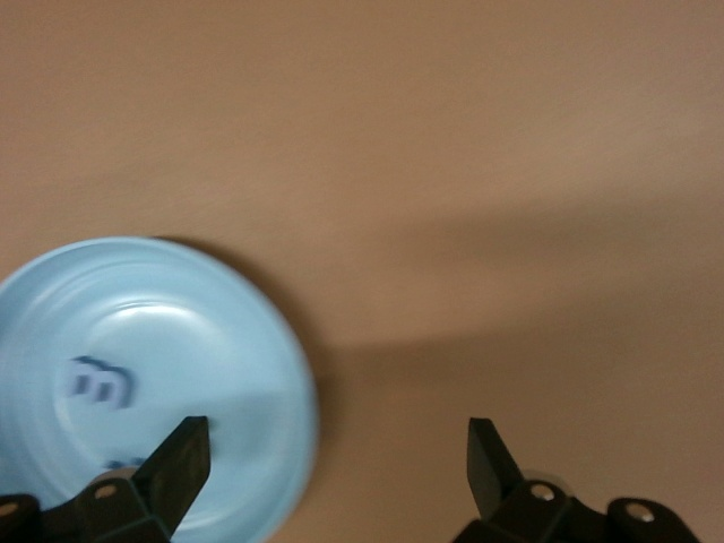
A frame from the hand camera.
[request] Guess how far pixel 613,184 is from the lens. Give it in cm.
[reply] Roughly 24.7 cm from the viewpoint.
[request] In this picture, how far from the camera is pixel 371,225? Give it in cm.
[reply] The camera is 25.3 cm from pixel 371,225.
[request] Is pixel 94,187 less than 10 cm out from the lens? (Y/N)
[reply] N.
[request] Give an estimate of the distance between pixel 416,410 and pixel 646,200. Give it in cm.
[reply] They're about 17.9 cm apart.
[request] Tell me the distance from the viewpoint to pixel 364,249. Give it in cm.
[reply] It's 25.4 cm away.
